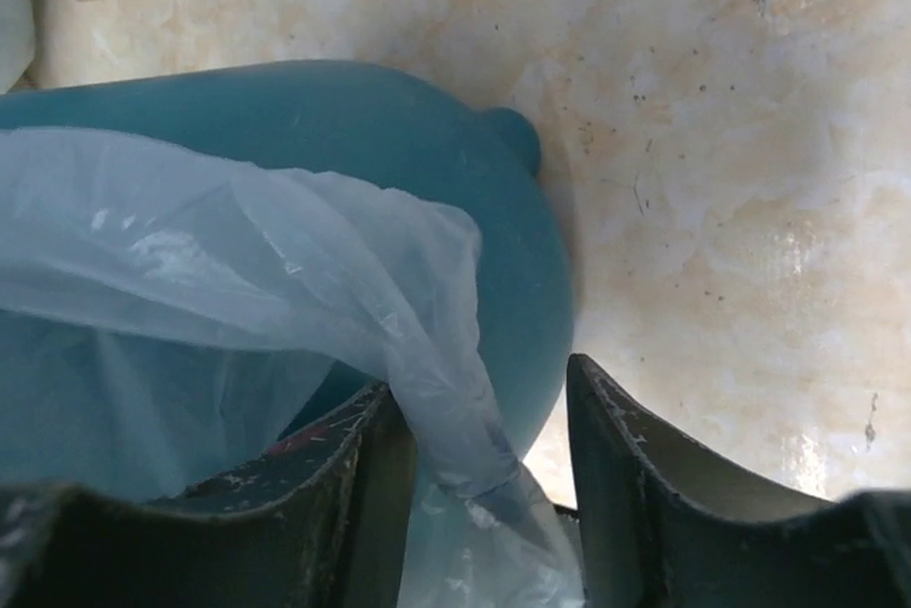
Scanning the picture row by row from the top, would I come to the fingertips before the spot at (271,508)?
Yes.
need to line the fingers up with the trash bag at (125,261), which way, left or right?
Aligning the TCP with the trash bag at (125,261) requires a shift to the left.
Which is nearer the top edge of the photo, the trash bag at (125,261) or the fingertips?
The trash bag at (125,261) is closer to the top edge than the fingertips.
